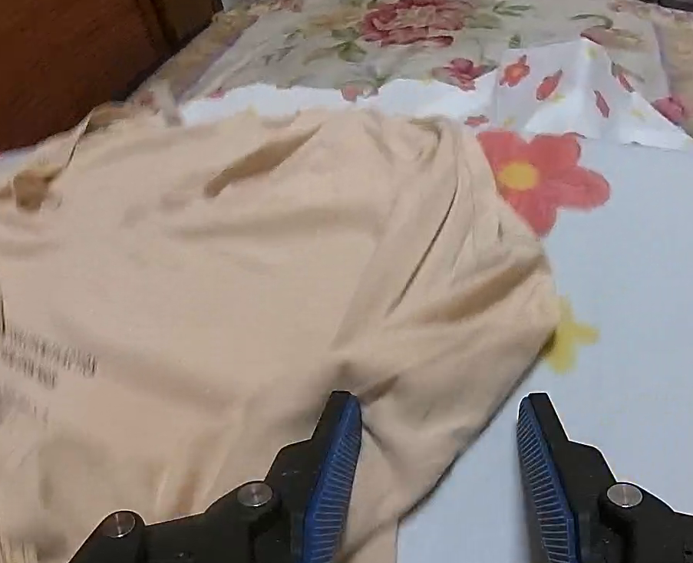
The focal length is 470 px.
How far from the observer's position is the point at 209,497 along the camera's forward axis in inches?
4.11

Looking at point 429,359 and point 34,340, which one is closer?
point 429,359

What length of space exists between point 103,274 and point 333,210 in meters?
0.09

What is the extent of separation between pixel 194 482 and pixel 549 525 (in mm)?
84

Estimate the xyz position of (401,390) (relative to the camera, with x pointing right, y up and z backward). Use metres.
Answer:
(0.013, -0.026, -0.110)

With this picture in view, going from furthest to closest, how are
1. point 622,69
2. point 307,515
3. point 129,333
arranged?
point 622,69
point 129,333
point 307,515

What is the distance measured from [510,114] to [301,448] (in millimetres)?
491

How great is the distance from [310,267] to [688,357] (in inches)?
4.33

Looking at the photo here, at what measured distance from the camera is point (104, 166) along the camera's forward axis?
225mm

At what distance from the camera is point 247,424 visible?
11.3cm

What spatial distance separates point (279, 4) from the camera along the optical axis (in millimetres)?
1116

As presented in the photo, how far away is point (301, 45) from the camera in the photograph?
36.69 inches

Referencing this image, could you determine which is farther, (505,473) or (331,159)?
(331,159)

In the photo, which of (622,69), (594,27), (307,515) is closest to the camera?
(307,515)

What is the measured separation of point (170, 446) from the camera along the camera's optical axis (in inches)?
4.63

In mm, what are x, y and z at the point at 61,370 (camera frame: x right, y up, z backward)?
(-103, -30, -144)

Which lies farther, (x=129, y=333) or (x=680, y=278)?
(x=129, y=333)

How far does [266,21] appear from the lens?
1.05 m

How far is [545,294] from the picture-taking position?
0.384 ft

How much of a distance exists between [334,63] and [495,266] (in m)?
0.82

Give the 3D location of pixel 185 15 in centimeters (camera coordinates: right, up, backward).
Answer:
(-58.7, 88.1, -137.1)

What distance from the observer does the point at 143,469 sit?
11.5 centimetres

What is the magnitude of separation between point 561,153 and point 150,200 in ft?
0.54
